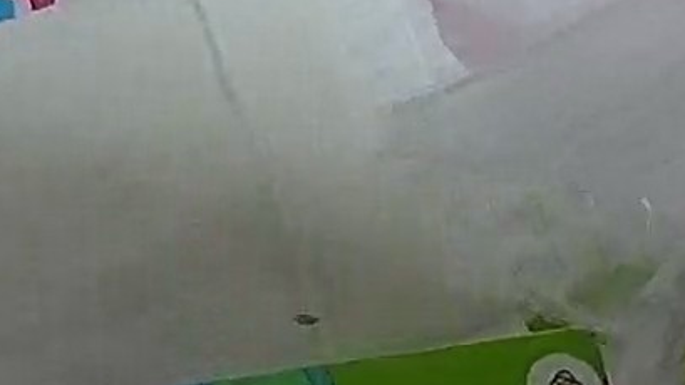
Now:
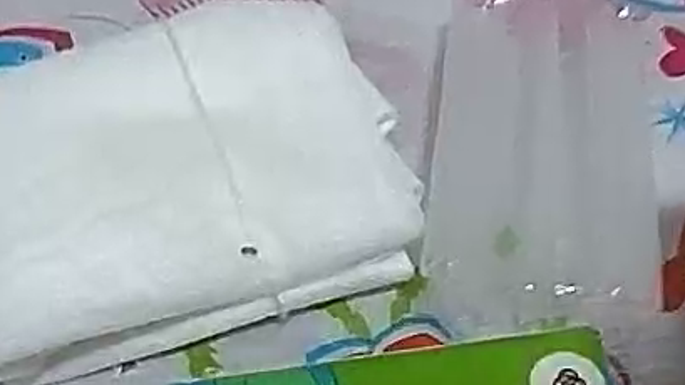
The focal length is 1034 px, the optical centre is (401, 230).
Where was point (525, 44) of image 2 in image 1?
[638, 4]
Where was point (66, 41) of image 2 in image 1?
out of view
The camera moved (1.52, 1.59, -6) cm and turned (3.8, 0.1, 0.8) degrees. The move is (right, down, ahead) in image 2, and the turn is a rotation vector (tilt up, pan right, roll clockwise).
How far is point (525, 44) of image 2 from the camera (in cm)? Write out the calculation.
Match in image 1: (638, 4)
Lens distortion: too large to triangulate
Depth by eye ~ 26.3 cm
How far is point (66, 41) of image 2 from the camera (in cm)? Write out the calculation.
Match in image 1: out of view, so can't triangulate
Depth by eye ~ 25.6 cm
